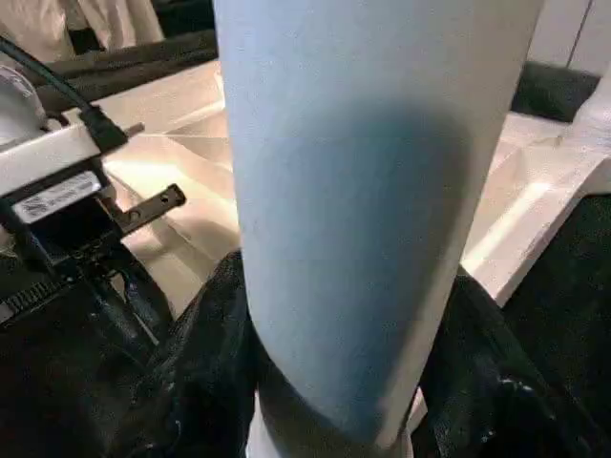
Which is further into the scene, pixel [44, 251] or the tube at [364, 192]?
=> Pixel [44, 251].
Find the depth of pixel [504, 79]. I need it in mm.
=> 49 mm.
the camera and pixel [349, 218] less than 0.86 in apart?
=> No.
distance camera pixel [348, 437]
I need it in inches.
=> 2.9 in.
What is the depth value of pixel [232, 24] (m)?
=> 0.049 m.
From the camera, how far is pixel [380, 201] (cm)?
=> 5.2 cm.
